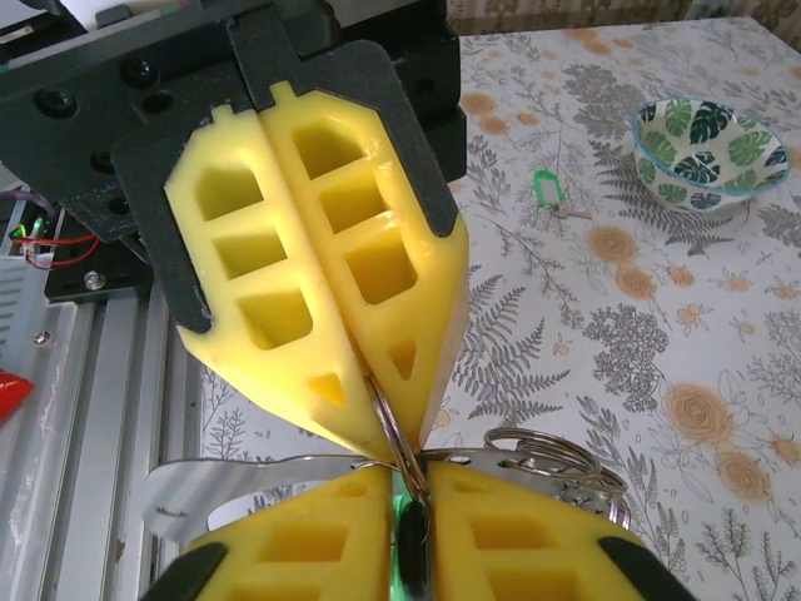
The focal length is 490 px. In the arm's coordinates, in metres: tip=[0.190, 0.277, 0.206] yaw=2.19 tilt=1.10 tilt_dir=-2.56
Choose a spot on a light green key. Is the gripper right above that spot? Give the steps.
Light green key: pixel (548, 189)
Going straight down, the gripper lands at: (410, 486)
Error right in the image ≈ 0.141 m
Error up in the image ≈ 0.311 m
Image right, in the arm's axes = (cos(yaw), sin(yaw)) = (cos(2.19), sin(2.19)) = (-0.580, 0.814)
Image up, in the arm's axes = (-sin(yaw), cos(yaw)) = (-0.814, -0.580)
Move = error right × image right + error up × image up = 0.141 × (-0.580, 0.814) + 0.311 × (-0.814, -0.580) = (-0.335, -0.066) m
Goal = tip + move = (0.190, 0.277) + (-0.335, -0.066) = (-0.145, 0.211) m
Length of the move = √((-0.335)² + (-0.066)²) = 0.341 m
Lined up (within 0.02 m)? 0.341 ≥ 0.02, so no
